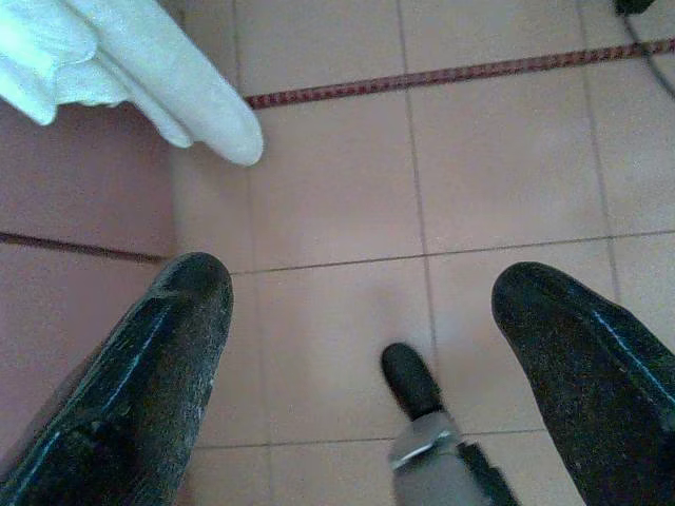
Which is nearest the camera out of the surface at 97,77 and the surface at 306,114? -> surface at 97,77
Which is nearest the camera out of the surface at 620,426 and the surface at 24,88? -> surface at 620,426
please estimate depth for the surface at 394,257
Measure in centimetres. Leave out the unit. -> 72.1
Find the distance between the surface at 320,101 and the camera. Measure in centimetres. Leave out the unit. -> 75.0
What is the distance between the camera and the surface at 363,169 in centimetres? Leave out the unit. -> 73.5
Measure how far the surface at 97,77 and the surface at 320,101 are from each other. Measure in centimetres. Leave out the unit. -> 39.8
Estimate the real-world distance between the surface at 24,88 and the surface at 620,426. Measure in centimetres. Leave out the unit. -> 46.2
